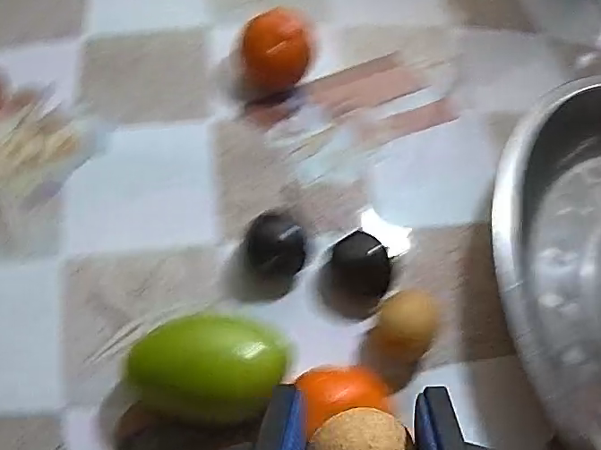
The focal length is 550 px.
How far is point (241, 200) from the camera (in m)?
0.23
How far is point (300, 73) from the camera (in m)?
0.24
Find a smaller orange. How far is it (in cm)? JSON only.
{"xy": [277, 47], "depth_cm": 22.9}
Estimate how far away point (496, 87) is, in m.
0.28
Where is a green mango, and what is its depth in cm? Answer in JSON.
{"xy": [201, 367], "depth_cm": 16.5}
